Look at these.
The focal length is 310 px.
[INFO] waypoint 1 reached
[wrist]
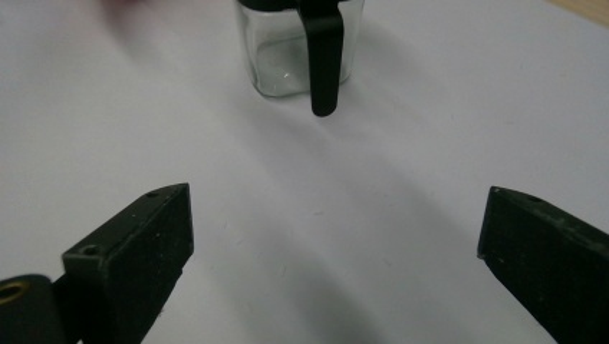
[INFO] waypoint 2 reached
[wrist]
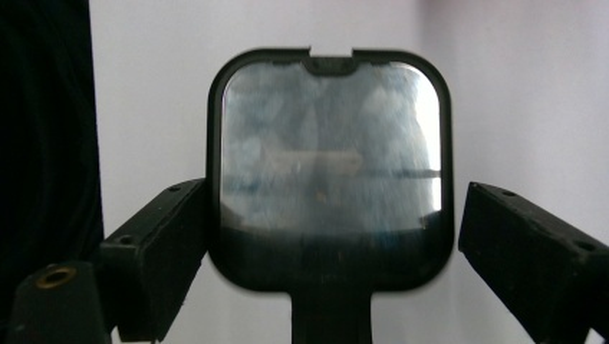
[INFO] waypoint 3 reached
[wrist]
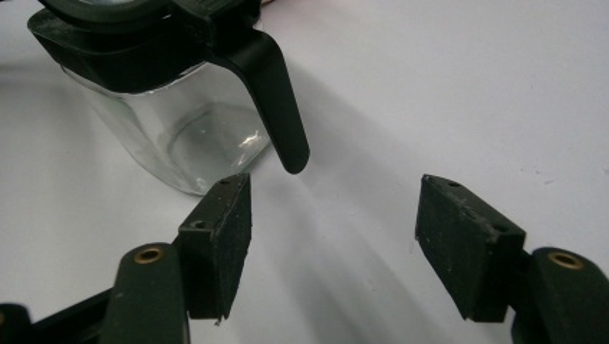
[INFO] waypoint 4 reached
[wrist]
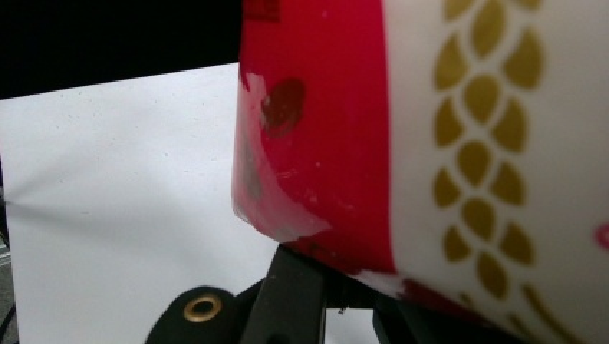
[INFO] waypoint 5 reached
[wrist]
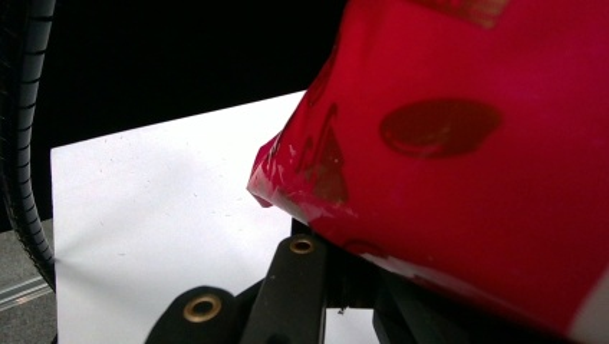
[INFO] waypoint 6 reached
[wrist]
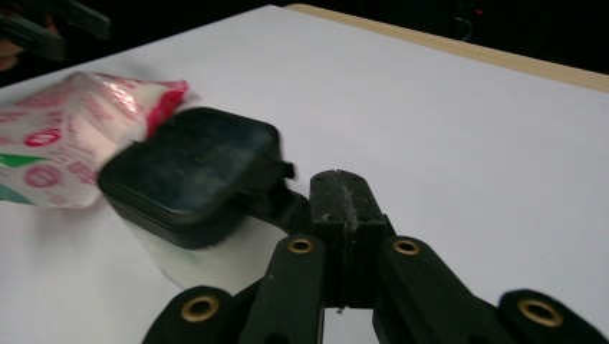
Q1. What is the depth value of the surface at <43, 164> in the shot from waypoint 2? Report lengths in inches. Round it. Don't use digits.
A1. Nine inches.

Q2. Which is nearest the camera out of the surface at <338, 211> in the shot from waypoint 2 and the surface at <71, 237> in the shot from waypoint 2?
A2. The surface at <338, 211> in the shot from waypoint 2.

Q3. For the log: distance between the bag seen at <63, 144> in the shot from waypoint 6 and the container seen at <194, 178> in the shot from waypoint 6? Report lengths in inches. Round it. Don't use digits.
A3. Six inches.

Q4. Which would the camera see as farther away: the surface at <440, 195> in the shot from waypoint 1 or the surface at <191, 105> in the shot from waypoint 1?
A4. The surface at <191, 105> in the shot from waypoint 1.

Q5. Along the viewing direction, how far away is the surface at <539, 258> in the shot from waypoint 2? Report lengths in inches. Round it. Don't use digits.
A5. Three inches.

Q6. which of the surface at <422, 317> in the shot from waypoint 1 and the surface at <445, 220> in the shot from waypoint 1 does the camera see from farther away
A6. The surface at <445, 220> in the shot from waypoint 1.

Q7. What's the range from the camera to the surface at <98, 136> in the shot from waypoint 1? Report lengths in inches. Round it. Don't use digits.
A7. Eight inches.

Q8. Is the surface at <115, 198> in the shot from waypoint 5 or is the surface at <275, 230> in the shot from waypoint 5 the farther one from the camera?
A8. The surface at <115, 198> in the shot from waypoint 5.

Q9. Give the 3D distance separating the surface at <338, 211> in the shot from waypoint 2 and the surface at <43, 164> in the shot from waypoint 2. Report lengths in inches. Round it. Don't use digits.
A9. Ten inches.

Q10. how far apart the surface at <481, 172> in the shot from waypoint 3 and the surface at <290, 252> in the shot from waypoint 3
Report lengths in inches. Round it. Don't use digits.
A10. Four inches.

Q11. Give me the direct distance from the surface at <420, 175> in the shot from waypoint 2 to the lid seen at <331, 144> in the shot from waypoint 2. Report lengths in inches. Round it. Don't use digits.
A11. One inch.

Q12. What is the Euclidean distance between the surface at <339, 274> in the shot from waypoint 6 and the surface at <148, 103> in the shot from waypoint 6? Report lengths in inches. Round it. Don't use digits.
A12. Twelve inches.

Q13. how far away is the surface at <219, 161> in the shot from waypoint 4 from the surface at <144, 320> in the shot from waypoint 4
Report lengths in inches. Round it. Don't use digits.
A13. Five inches.

